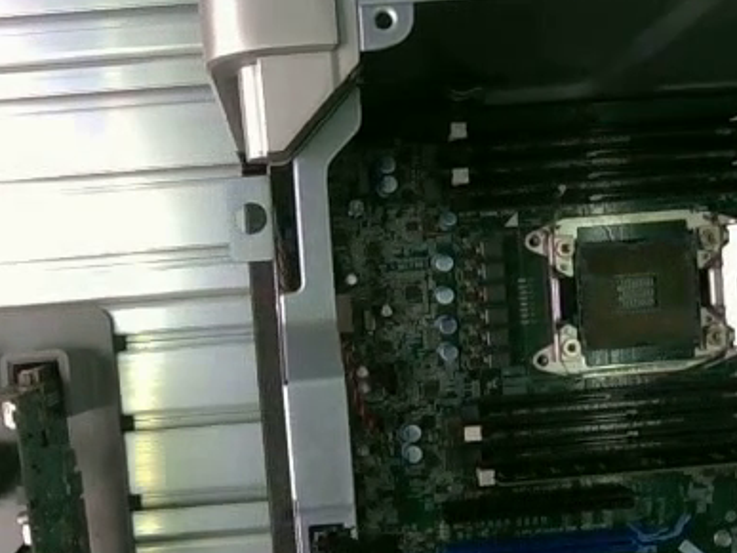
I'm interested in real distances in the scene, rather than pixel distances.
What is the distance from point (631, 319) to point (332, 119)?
0.670 ft

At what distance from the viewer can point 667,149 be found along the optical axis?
1.197ft

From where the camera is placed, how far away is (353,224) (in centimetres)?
35.2

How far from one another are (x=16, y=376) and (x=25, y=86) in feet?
0.47

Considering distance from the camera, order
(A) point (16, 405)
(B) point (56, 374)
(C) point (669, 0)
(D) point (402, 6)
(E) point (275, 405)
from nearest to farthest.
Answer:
(D) point (402, 6), (C) point (669, 0), (A) point (16, 405), (B) point (56, 374), (E) point (275, 405)

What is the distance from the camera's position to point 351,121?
0.22 metres

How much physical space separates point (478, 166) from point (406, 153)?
34 mm

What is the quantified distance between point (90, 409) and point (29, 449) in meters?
0.06

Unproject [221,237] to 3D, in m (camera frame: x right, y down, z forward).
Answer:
(-0.072, -0.019, 0.365)

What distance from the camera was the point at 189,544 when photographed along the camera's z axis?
35.6 cm

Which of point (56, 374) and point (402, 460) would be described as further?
point (402, 460)

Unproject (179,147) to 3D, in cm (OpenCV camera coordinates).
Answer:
(-9.2, -6.2, 36.5)

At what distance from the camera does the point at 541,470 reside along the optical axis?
34.7 cm

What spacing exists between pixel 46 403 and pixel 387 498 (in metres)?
0.16

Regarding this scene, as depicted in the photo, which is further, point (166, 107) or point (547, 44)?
point (166, 107)

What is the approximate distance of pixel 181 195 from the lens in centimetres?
36.4

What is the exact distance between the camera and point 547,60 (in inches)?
12.10

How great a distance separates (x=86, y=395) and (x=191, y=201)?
0.346 ft

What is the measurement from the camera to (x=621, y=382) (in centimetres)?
35.8

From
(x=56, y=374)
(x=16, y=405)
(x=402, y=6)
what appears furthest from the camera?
(x=56, y=374)

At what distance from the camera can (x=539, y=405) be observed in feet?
1.16

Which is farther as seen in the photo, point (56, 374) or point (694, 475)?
point (694, 475)

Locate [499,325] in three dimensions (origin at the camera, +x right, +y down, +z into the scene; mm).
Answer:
(60, 23, 351)
